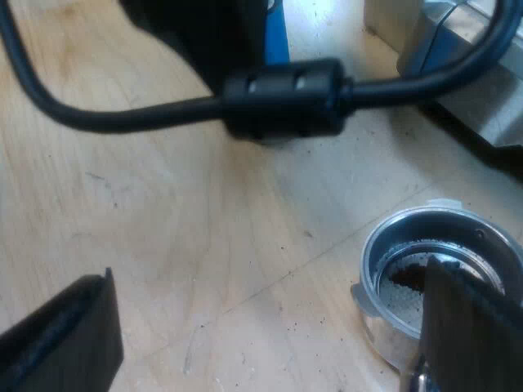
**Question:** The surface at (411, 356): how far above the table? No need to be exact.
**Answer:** 28 millimeters

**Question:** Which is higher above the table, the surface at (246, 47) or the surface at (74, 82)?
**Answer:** the surface at (246, 47)

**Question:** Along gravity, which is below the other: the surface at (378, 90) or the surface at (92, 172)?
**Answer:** the surface at (92, 172)

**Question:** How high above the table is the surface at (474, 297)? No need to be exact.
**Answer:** 116 millimeters

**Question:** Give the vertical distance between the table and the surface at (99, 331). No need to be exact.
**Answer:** 115 millimeters

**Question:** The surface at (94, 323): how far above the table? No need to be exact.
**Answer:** 118 millimeters

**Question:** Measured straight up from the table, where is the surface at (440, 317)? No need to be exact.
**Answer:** 102 millimeters

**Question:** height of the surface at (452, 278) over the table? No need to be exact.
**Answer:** 111 millimeters

